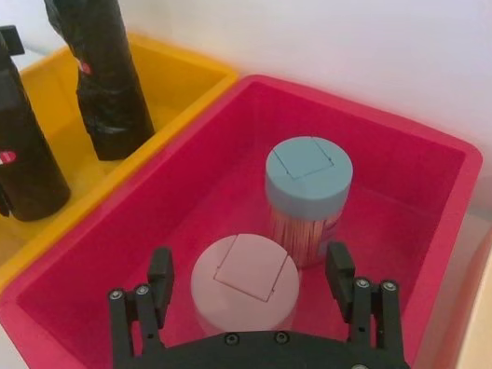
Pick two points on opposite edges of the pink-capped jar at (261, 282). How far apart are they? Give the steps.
Real span ≈ 4.9 cm
Edges: (191, 282), (299, 282)
Span in the image = 299 - 191 = 108 px
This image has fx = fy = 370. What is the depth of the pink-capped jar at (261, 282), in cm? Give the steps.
Depth = focal length * real span / span in the image = 370 * 4.9 / 108 = 16.8 cm
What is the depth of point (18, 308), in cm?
17.4
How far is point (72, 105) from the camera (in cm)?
37.0
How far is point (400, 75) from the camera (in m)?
0.25
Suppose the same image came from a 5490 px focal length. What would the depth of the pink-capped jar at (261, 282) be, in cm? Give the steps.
Depth = focal length * real span / span in the image = 5490 * 4.9 / 108 = 249.1 cm
